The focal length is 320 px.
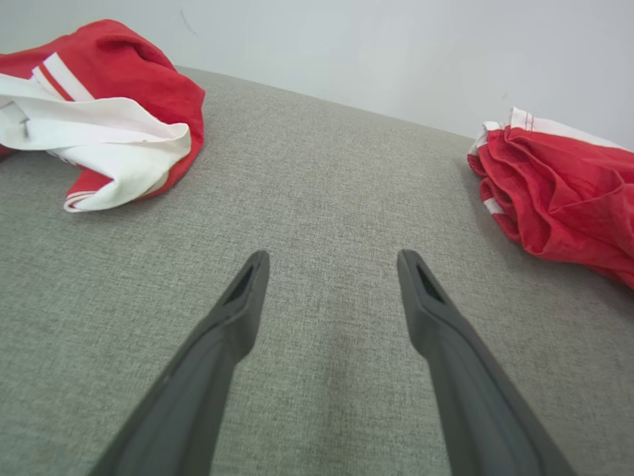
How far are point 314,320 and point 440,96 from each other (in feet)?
1.70

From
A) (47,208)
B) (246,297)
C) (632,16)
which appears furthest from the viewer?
(632,16)

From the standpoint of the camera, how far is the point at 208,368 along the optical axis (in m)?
0.07

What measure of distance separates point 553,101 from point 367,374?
60.7 cm

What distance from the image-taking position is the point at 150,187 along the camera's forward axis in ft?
0.56

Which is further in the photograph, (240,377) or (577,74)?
(577,74)

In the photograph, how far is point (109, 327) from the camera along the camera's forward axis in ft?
0.45

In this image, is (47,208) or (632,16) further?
(632,16)

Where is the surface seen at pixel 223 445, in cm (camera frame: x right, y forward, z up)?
(-3.5, 11.5, -7.8)

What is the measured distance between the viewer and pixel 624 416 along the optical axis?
0.15 metres

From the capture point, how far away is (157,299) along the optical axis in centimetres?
14.8

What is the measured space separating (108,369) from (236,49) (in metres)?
0.54

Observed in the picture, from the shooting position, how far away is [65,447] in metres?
0.11

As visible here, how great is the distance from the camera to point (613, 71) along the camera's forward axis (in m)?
0.48

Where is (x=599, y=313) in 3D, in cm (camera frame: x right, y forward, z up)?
(18.2, 18.9, -4.8)

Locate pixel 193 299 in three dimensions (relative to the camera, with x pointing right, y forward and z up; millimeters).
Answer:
(-58, 151, -29)

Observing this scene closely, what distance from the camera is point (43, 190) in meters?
0.18

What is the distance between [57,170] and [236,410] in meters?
0.18

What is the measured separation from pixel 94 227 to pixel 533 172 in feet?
0.90

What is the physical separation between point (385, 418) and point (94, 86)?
0.778 ft

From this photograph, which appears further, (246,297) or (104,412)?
(104,412)

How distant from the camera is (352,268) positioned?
178 millimetres

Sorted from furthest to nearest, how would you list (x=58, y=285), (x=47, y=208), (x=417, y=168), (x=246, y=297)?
1. (x=417, y=168)
2. (x=47, y=208)
3. (x=58, y=285)
4. (x=246, y=297)
